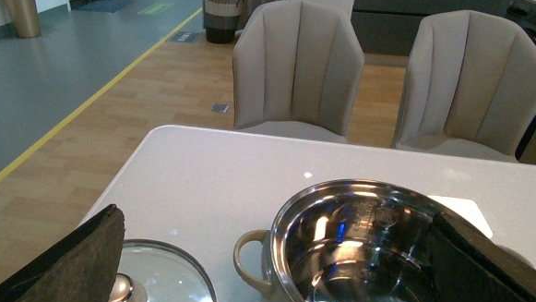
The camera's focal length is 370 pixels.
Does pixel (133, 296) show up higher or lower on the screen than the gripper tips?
lower

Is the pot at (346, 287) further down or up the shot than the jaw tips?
down

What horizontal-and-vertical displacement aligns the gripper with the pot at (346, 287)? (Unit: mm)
122 to the right, 310 down

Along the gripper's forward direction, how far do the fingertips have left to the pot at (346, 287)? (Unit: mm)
223

